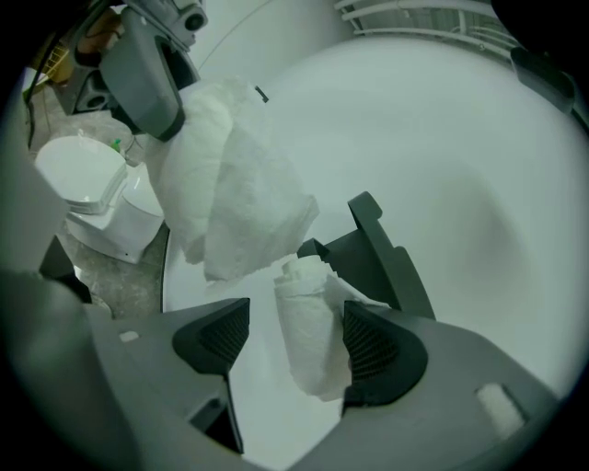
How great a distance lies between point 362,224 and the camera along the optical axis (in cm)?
10.8

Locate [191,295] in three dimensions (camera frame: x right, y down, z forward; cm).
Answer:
(-30.0, 18.0, 32.8)

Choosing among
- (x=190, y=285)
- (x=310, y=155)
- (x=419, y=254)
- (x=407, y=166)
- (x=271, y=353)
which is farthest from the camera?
(x=190, y=285)

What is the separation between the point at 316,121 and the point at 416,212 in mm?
332

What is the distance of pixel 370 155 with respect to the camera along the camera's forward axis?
20.4cm

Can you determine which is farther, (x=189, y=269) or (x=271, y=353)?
(x=189, y=269)

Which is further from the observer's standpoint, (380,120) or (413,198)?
(380,120)

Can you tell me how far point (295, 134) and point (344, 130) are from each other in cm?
13.9

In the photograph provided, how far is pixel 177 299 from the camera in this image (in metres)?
0.36

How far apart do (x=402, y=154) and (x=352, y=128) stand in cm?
12.6

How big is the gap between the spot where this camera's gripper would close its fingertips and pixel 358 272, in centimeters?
11.5

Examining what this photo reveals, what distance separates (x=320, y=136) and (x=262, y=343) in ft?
1.48

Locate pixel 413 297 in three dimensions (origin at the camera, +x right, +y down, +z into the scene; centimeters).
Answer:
(8.0, 4.3, 7.2)

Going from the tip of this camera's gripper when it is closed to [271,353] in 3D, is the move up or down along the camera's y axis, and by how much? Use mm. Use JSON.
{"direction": "down", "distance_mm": 163}

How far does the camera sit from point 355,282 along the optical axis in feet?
0.57

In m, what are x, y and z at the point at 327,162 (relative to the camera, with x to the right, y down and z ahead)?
(0.061, -0.137, 0.247)

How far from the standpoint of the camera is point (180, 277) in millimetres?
368

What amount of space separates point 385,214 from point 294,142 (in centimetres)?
28.9

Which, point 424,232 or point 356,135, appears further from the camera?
point 356,135

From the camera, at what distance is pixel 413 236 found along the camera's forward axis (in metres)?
0.14

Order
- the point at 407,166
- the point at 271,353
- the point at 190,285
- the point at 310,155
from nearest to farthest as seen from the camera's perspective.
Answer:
the point at 407,166 → the point at 271,353 → the point at 310,155 → the point at 190,285

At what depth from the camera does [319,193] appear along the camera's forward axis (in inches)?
9.25

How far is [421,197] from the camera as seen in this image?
0.482 ft

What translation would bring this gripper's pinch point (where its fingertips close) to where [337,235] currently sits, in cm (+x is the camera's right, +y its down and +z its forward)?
(7.0, -5.1, 9.7)

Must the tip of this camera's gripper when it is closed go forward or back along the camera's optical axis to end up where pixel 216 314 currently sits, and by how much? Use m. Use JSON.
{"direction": "back", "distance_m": 0.046}

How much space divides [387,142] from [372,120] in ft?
0.26

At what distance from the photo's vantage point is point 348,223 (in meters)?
0.20
